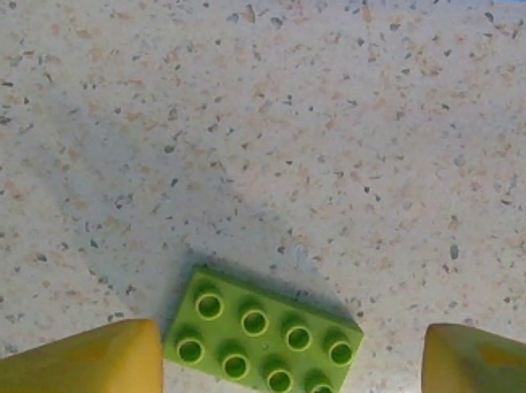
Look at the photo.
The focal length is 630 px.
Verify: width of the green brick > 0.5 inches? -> yes
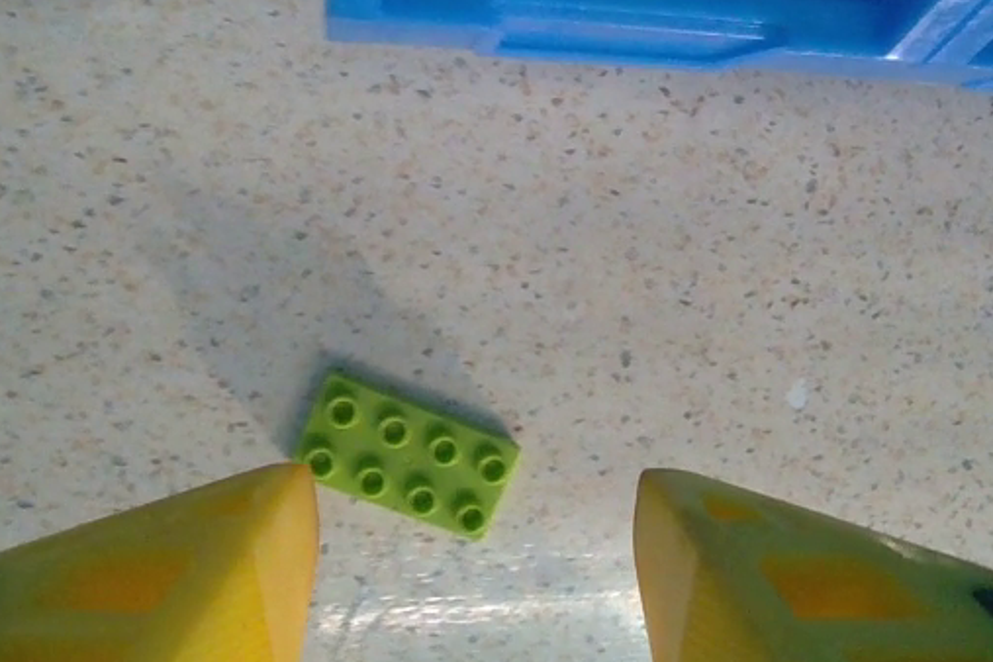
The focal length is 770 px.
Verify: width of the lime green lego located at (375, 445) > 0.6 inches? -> yes
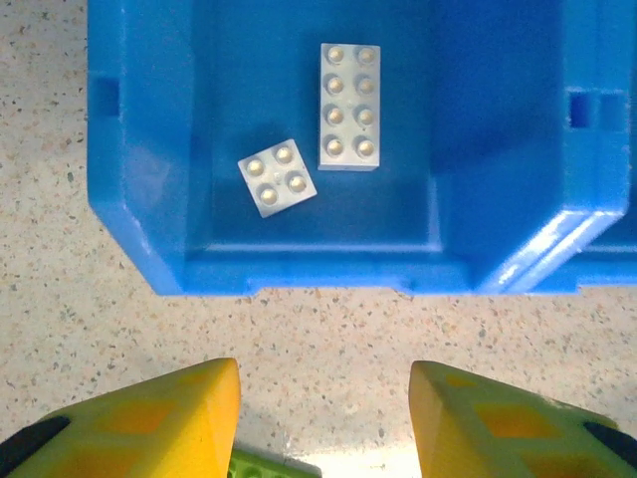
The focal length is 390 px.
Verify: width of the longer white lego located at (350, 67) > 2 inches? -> no
